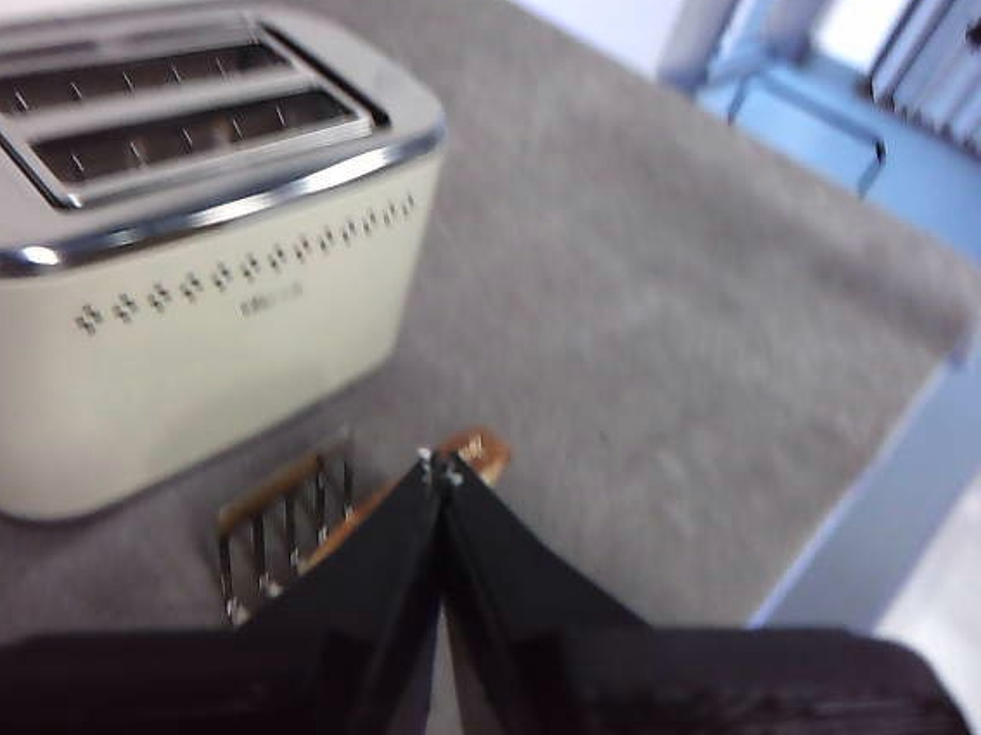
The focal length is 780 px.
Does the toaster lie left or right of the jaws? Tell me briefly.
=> left
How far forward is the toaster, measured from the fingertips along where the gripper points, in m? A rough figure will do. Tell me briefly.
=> Close to 0.16 metres.
